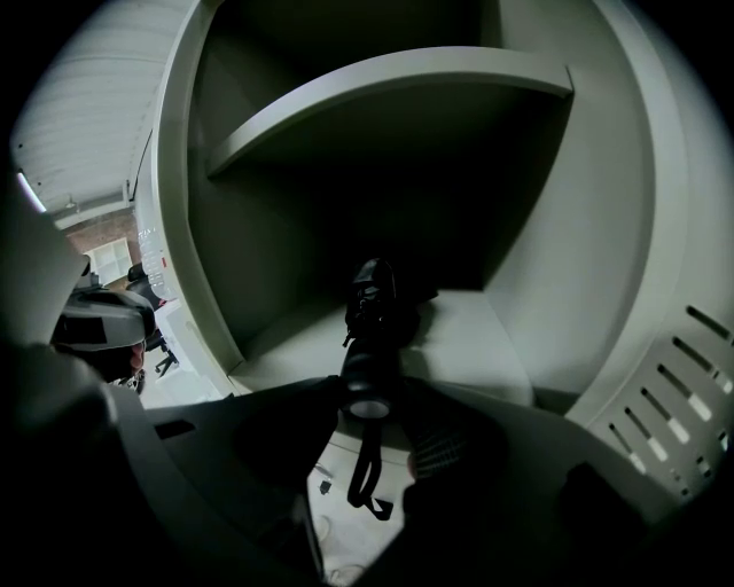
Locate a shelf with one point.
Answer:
[390, 92]

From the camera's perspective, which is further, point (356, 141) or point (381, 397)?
point (356, 141)

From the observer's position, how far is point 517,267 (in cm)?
13.6

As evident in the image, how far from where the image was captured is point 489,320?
17.8 cm

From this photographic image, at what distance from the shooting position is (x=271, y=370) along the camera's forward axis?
0.139m

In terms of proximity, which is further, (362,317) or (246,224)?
(246,224)

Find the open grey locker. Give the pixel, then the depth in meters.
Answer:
(459, 333), 0.167 meters

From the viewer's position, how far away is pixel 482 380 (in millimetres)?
111

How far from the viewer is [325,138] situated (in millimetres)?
124

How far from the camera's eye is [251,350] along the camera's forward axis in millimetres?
166

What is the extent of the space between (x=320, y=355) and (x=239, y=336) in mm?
105

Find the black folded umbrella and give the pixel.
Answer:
(369, 308)

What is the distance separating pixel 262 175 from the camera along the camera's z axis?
0.175m

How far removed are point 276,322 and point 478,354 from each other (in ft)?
0.791

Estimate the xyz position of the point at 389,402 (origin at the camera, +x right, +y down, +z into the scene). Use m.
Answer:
(0.011, 0.060, 0.085)

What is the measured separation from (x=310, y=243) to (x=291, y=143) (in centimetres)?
17.4

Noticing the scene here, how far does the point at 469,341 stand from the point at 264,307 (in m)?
0.243

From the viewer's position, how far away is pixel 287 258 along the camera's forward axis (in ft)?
0.787

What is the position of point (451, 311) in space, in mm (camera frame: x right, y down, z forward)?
(105, 24, 208)

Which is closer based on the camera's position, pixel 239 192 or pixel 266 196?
pixel 239 192
